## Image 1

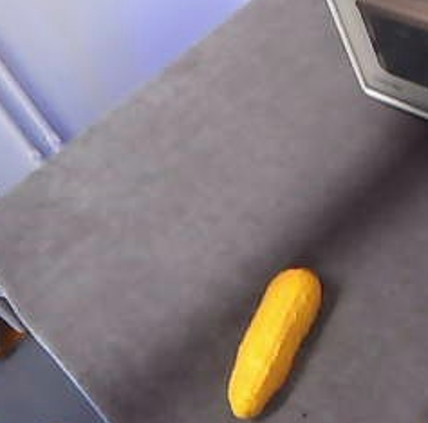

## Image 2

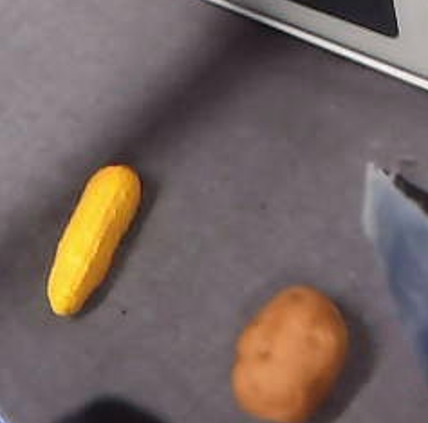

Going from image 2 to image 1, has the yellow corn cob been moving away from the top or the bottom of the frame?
The top.

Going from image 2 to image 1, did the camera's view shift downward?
No.

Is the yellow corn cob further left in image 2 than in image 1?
Yes.

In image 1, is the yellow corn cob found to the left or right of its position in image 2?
Right.

